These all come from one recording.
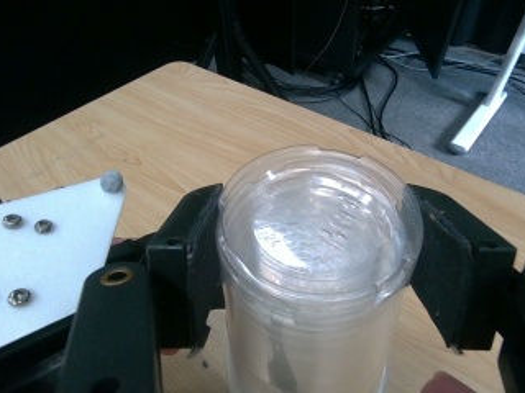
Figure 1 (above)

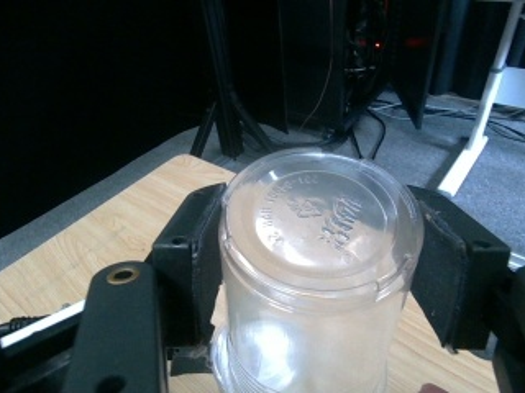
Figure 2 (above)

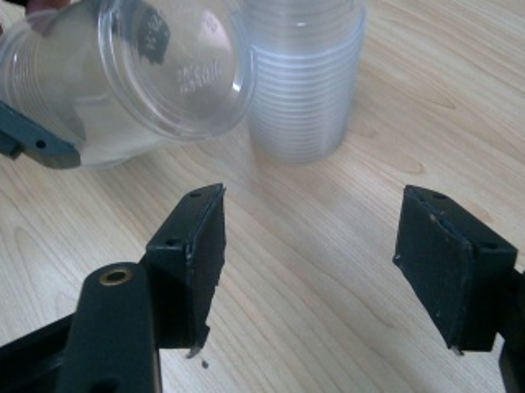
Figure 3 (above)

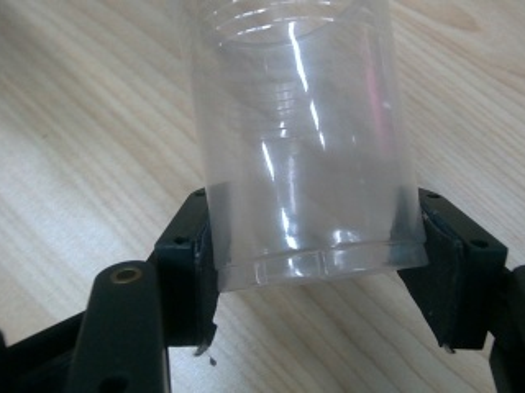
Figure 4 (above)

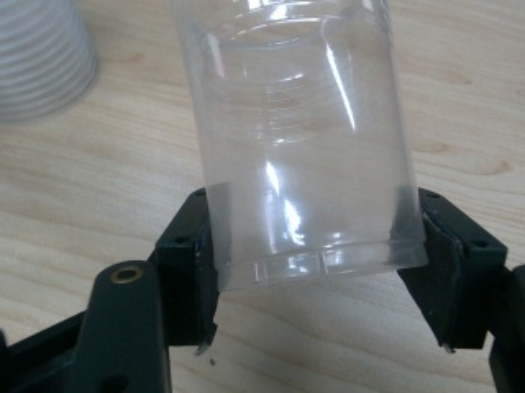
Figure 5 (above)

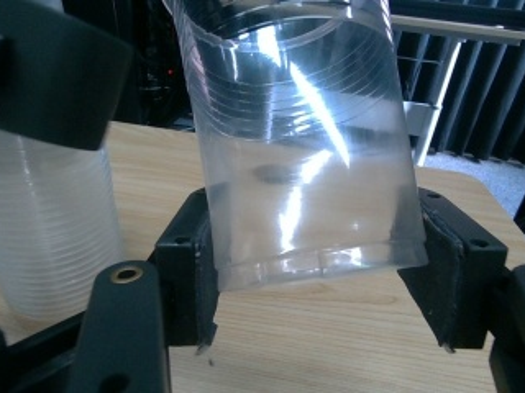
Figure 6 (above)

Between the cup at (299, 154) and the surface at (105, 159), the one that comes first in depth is the cup at (299, 154).
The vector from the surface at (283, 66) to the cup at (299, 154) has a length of 1.8 cm.
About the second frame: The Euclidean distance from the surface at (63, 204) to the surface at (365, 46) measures 154.6 cm.
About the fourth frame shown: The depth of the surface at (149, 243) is 14.3 cm.
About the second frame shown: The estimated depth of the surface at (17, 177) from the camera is 122.7 cm.
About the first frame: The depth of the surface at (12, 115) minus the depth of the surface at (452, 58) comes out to -61.0 cm.
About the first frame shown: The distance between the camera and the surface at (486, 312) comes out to 7.1 cm.
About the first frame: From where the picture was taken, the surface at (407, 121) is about 143.3 cm away.
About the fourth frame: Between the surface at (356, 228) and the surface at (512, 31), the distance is 15.0 cm.
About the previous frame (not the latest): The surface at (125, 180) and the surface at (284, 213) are 11.1 cm apart.
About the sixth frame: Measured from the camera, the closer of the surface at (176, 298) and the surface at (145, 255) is the surface at (176, 298).
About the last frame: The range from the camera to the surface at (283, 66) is 7.3 cm.
